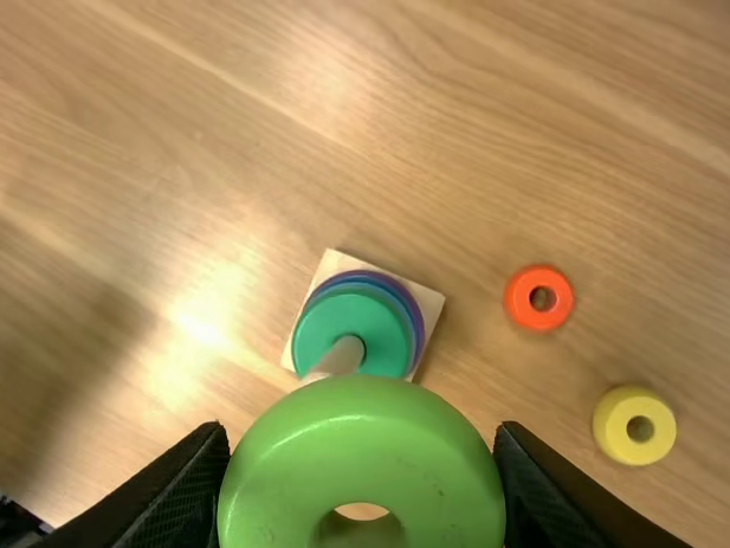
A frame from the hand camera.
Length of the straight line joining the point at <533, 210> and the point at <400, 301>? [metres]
I'd say 0.125 m.
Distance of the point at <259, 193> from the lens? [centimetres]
Looks like 32.1 cm.
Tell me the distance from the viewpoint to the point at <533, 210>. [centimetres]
Roughly 31.0 cm from the viewpoint.
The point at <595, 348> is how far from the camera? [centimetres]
30.7 cm from the camera.
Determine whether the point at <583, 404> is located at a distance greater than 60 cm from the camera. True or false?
false
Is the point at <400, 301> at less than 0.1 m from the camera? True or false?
false
